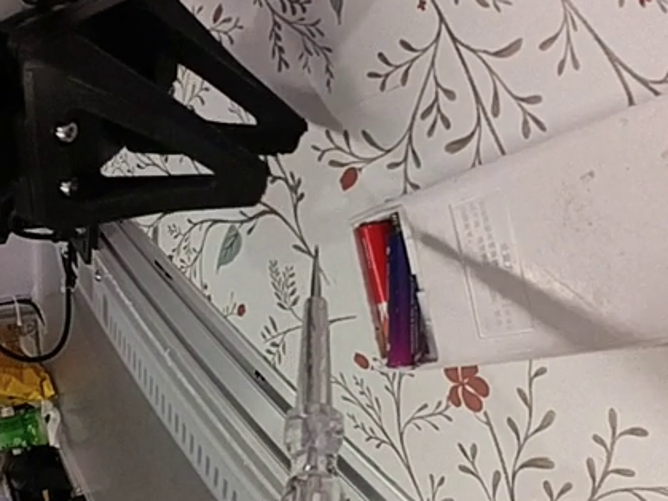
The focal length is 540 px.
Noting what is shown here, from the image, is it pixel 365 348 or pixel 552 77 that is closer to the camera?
pixel 552 77

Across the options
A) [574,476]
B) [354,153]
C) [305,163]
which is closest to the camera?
[574,476]

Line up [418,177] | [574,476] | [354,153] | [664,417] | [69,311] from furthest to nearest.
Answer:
1. [69,311]
2. [354,153]
3. [418,177]
4. [574,476]
5. [664,417]

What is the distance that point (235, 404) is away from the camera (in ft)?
0.948

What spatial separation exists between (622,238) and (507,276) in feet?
0.111

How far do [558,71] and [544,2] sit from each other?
0.068 feet

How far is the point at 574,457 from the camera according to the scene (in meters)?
0.141

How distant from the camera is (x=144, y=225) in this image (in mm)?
362

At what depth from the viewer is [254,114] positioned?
18.4 centimetres

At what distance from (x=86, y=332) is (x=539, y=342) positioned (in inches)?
19.33

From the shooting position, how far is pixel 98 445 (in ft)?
1.795

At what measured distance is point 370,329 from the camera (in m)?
0.203

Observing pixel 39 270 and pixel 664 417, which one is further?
pixel 39 270

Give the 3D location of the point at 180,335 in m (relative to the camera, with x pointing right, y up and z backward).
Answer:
(-0.097, -0.054, -0.334)

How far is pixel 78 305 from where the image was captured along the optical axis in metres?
0.520

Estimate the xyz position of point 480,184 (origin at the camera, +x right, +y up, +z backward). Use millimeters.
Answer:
(39, 18, -141)

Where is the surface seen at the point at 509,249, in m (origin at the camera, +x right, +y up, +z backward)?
(0.045, 0.000, -0.136)

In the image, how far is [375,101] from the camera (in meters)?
0.189

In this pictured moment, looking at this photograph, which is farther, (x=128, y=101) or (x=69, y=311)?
(x=69, y=311)

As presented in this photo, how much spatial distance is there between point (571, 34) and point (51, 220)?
6.76 inches

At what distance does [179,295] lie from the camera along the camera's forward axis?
332mm

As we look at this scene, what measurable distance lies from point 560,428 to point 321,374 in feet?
0.260

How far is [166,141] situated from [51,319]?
61.6 centimetres
